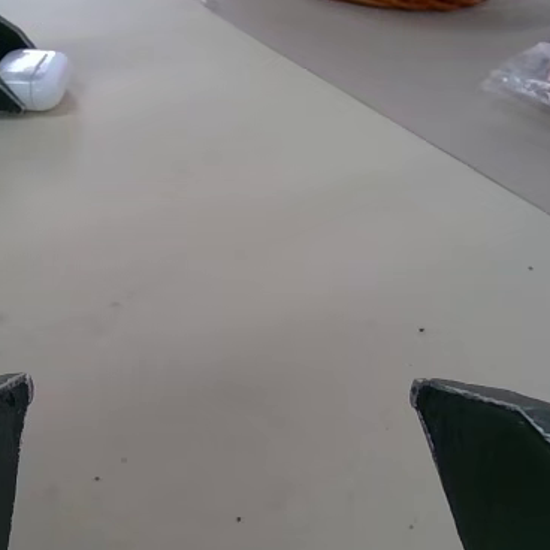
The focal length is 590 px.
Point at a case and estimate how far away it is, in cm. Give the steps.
Position in the image: (33, 78)
Opposite edges: (5, 80), (68, 80)
Size in the image = 68 − 5 = 63 px
Real size ≈ 3.6 cm
Depth = focal length × real size ÷ size in the image = 590 × 3.6 ÷ 63 = 33.7 cm
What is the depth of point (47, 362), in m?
0.217
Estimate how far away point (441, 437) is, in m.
0.094
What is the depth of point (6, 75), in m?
0.333
